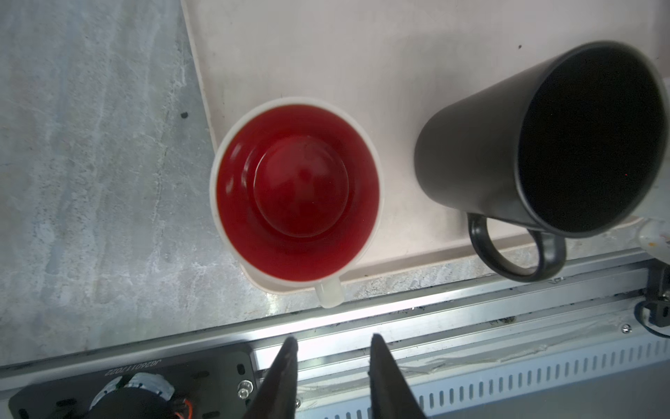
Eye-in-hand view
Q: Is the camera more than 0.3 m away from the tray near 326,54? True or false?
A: false
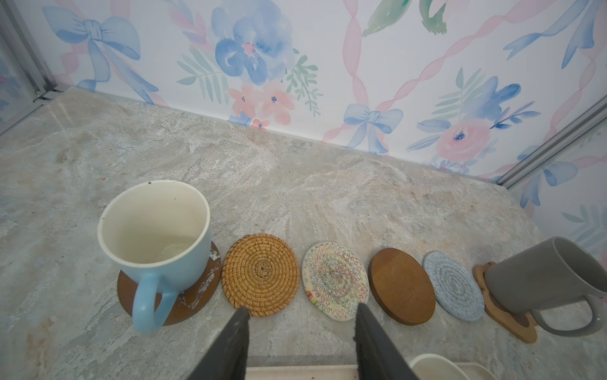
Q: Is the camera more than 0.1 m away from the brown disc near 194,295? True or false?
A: true
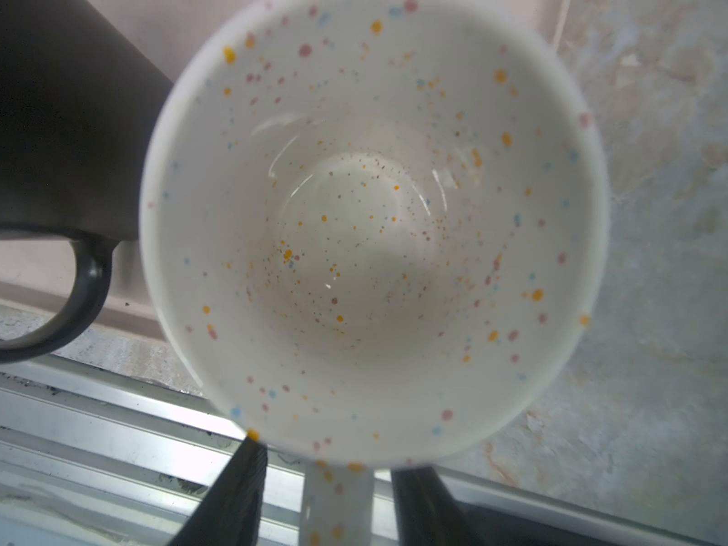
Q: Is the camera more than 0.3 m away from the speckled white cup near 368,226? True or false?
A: false
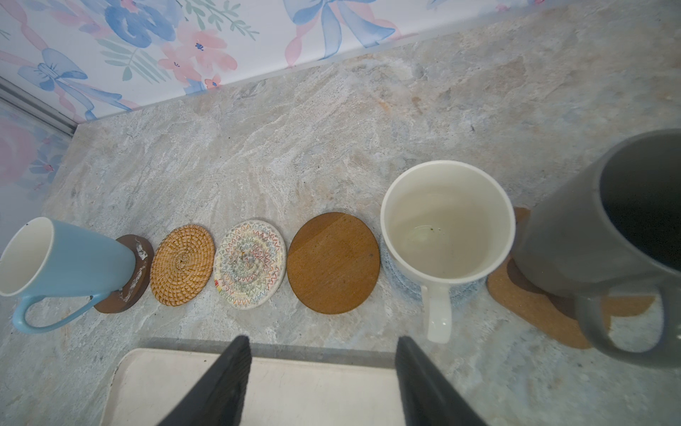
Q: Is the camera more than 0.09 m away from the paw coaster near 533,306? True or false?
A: true
